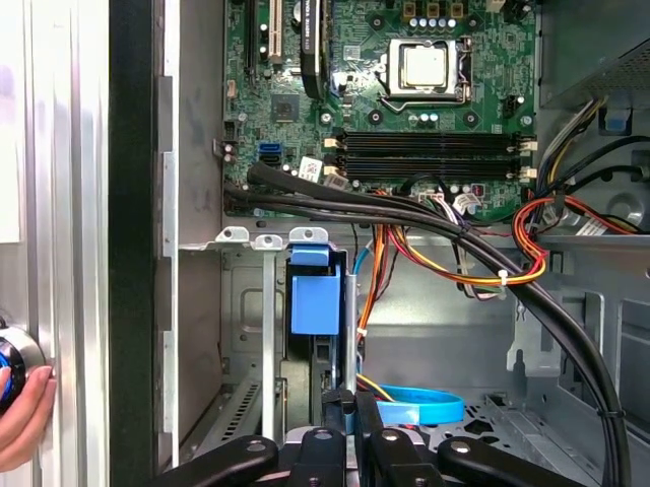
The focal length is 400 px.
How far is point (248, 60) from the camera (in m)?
0.31
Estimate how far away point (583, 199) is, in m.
0.32
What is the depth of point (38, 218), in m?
0.34
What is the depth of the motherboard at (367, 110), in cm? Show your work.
Real span ≈ 24.4 cm
Endpoints: (224, 110), (533, 110)
Span in the image = 533 − 224 = 309 px
Depth = focal length × real span ÷ span in the image = 400 × 24.4 ÷ 309 = 31.6 cm
